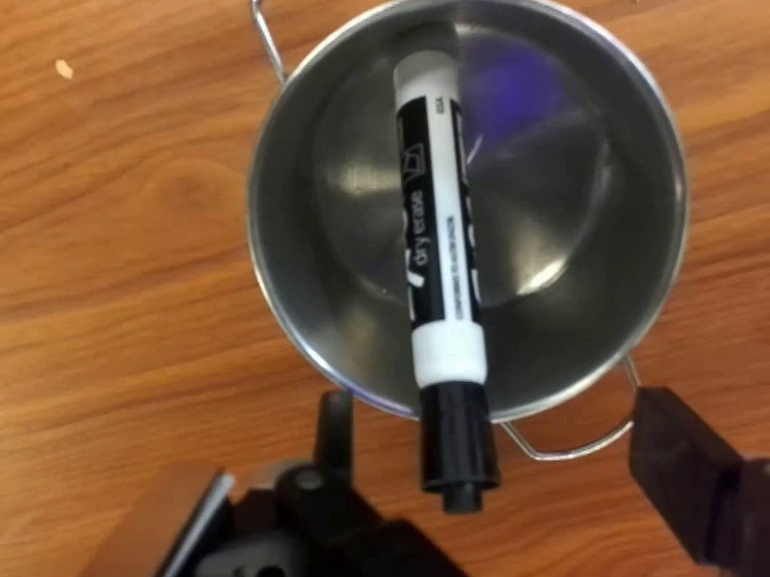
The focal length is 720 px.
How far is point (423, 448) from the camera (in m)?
0.17
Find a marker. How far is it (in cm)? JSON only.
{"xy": [441, 227], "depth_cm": 18.3}
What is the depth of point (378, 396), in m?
0.18
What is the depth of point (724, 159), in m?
0.22
